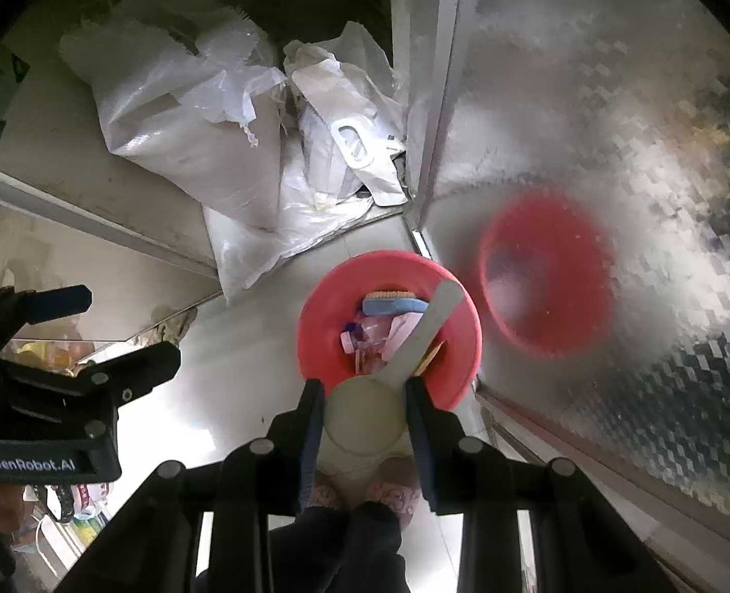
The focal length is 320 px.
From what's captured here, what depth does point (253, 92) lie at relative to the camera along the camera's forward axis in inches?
9.40

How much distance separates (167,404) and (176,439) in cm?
8.8

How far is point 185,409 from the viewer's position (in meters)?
0.606

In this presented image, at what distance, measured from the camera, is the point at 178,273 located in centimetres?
40.8

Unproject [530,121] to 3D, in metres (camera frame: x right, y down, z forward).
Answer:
(0.083, -0.089, 0.125)

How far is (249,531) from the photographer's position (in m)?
0.046

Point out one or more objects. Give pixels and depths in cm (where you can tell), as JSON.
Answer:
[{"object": "pale plastic spoon", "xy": [378, 402]}, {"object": "red bin", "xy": [321, 361], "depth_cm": 42.0}]

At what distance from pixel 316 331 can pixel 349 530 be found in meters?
0.362

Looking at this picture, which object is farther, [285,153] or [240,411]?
[240,411]

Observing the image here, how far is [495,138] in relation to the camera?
0.556 ft

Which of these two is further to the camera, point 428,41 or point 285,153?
point 285,153

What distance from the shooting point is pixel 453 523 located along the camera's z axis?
52.0cm

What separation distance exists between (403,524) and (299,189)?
62.0 centimetres

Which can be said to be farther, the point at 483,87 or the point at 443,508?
the point at 483,87

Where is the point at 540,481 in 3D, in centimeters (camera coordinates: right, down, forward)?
(4.6, 4.8, 6.2)

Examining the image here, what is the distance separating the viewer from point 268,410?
0.588m

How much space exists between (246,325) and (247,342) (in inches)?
1.42

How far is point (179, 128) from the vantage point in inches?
9.45
